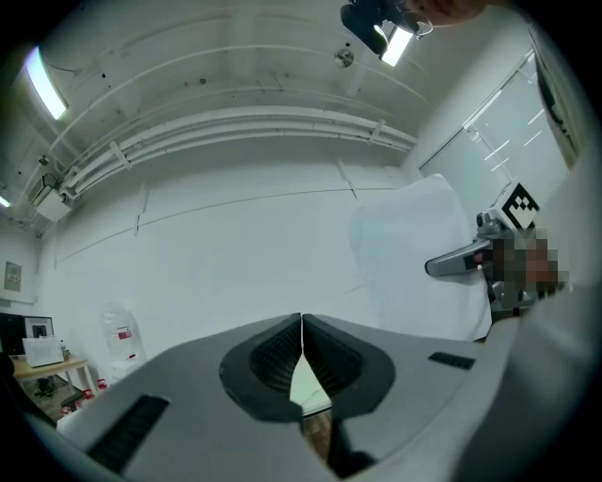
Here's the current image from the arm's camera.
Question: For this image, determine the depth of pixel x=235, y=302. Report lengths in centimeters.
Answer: Pixel x=235, y=302 sits about 104.0 cm away.

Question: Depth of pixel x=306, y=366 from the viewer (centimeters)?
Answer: Close to 70.6 cm.

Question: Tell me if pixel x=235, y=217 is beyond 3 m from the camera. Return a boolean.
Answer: false

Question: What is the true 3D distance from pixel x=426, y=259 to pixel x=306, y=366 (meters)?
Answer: Approximately 0.921 m.

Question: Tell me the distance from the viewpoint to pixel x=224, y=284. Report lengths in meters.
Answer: 1.070 m from the camera.

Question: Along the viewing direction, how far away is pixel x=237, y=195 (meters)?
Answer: Its depth is about 1.371 m.

